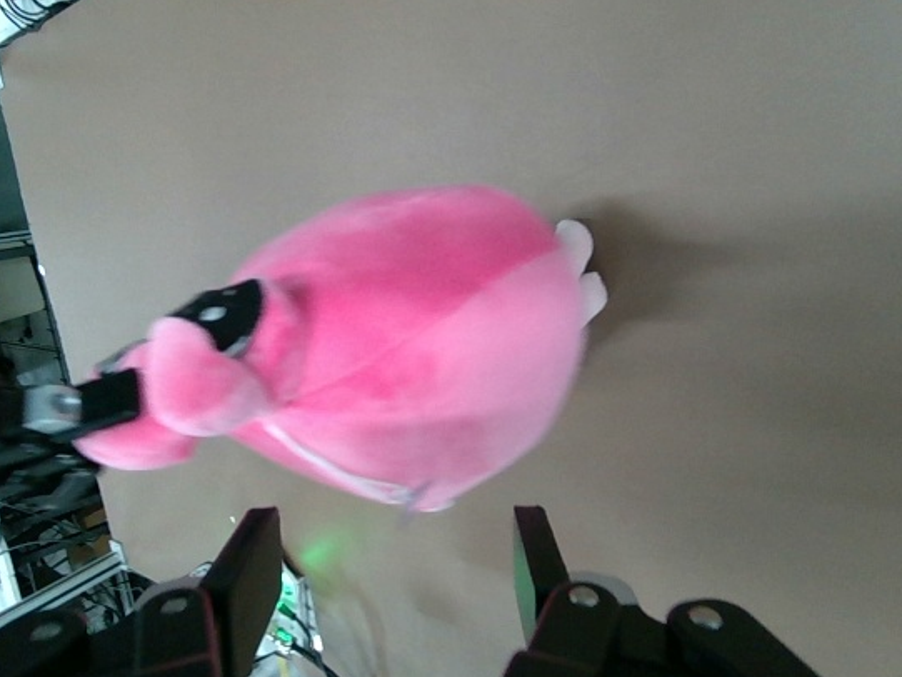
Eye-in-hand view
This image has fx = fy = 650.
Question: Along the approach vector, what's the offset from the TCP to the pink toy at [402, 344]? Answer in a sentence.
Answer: The approach depth from the fingertips to the pink toy at [402, 344] is about 0.140 m.

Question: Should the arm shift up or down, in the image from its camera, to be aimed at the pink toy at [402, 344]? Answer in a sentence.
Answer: In the camera picture, the vertical way to aim at the pink toy at [402, 344] is up.

